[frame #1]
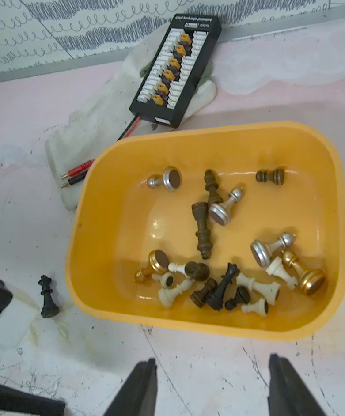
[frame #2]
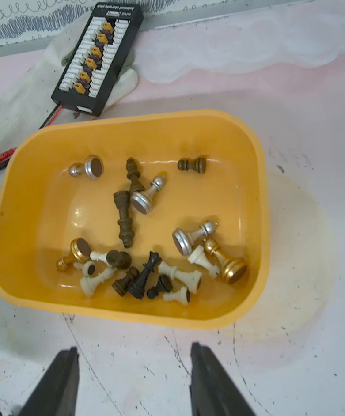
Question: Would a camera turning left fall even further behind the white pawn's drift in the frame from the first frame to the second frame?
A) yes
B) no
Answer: B

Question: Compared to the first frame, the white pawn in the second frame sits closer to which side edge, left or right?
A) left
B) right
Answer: A

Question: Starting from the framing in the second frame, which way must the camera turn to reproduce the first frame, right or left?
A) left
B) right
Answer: A

